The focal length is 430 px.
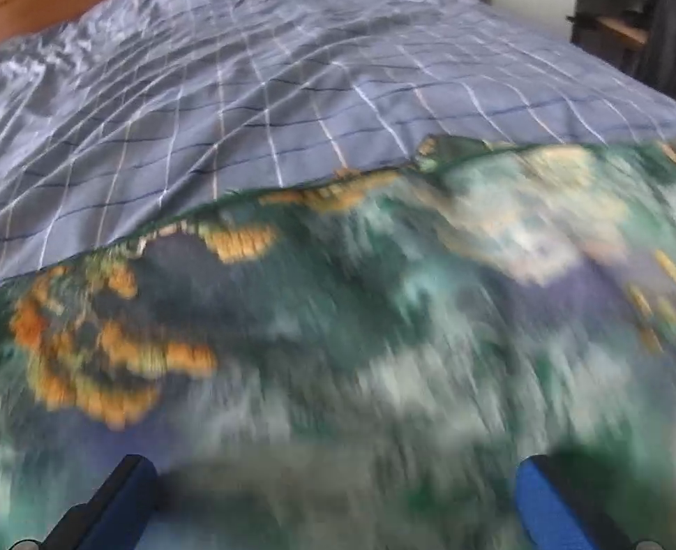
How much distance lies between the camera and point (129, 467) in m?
0.088

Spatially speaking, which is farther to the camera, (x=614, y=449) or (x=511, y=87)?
(x=511, y=87)

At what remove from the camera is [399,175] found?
0.184m

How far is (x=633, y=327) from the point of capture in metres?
0.116

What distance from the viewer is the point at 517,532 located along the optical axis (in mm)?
85

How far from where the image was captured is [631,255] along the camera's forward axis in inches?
5.66

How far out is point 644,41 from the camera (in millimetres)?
1180

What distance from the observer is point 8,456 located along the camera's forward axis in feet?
0.344

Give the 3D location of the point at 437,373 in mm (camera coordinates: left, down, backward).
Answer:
(-29, 28, -119)

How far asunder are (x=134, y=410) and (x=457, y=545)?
10.1cm

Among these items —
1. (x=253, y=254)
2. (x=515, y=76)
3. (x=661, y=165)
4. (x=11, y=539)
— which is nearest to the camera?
(x=11, y=539)

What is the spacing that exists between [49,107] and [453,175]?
2.233 feet

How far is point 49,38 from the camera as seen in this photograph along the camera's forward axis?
0.949 m

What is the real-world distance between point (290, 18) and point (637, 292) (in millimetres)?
805

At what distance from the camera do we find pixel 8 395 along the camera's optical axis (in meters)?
0.121

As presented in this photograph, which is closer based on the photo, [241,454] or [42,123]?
[241,454]

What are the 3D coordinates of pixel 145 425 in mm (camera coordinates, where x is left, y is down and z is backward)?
(58, 44, -113)

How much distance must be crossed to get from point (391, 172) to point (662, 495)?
6.32 inches

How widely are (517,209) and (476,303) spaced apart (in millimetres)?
61

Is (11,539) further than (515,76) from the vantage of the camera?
No

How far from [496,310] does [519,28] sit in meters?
0.734

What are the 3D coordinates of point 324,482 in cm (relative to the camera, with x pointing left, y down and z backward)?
(0.4, 5.3, -10.0)

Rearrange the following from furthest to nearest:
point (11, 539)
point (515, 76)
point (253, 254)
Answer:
point (515, 76), point (253, 254), point (11, 539)
